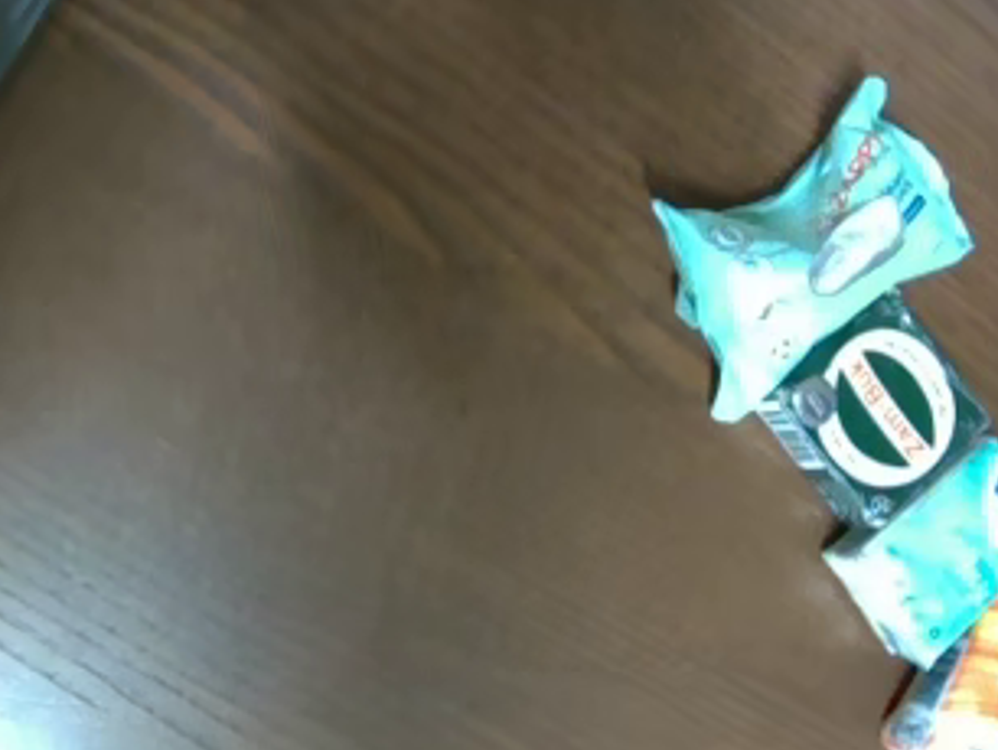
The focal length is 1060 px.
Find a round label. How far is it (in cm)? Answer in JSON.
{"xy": [898, 412], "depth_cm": 37.7}
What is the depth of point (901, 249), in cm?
36.9
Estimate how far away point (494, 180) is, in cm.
36.6
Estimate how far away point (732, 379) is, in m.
0.371
